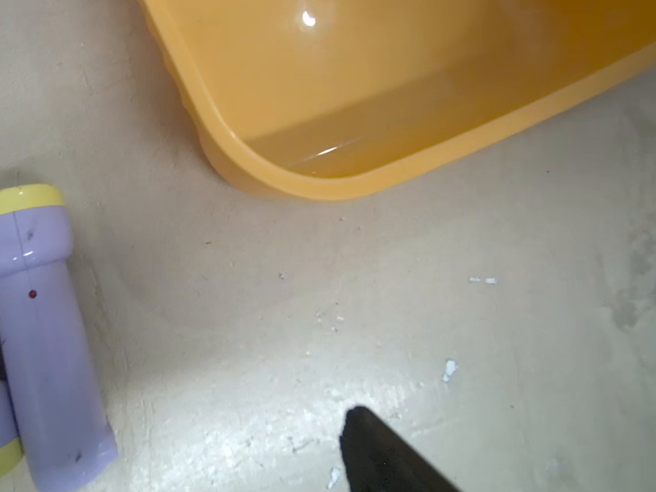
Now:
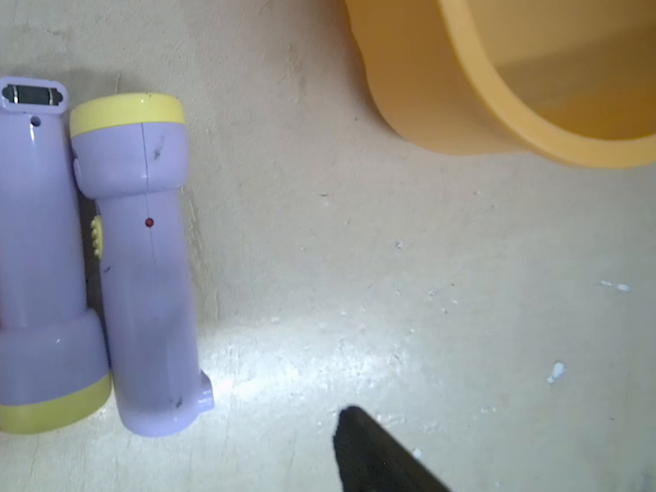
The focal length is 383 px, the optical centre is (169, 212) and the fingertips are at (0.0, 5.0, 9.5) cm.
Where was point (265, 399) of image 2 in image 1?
[181, 442]
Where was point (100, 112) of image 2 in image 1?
out of view
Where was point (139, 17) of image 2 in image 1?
[29, 120]
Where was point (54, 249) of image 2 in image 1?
out of view
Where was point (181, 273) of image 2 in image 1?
[71, 333]
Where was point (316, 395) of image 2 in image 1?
[229, 430]
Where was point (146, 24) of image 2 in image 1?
[36, 125]
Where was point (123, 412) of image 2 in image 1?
[34, 477]
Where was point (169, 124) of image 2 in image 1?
[43, 208]
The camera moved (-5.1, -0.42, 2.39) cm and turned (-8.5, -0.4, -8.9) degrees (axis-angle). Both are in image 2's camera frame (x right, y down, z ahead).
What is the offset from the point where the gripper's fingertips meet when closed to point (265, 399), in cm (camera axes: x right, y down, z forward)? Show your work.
Match in image 1: (181, 442)
Lens distortion: small
With the camera's turn undone = (181, 442) rotated by (8.5, 0.4, 8.9) degrees = (154, 370)
Shift in x = 154 − 265 = -111 px
Pixels from centre = 154 − 169 = -15 px
Depth = (focal length × move right − pixels from centre × move ahead) / shift = (383 × (-5.1) − (-15) × 2.39) / (-111) = (-1953.3 − (-35.85)) / (-111) = -1917.45 / (-111) = 17.3 cm
Right of the camera ≈ 4.3 cm
Down from the camera ≈ 7.9 cm
Offset = (right, down, depth) − fingertips = (4.3, 7.9, 17.3) − (0.0, 5.0, 9.5) = (4.3, 2.9, 7.8) cm
Between the fingers? no
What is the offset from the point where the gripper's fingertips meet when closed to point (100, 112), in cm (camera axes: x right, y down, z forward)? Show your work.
Match in image 1: out of view, so can't triangulate
Depth by eye ≈ 13.5 cm
Right of the camera ≈ -2.4 cm
Down from the camera ≈ -3.3 cm
Offset = (right, down, depth) − fingertips = (-2.4, -3.3, 13.5) − (0.0, 5.0, 9.5) = (-2.4, -8.3, 4.0) cm
Between the fingers? no
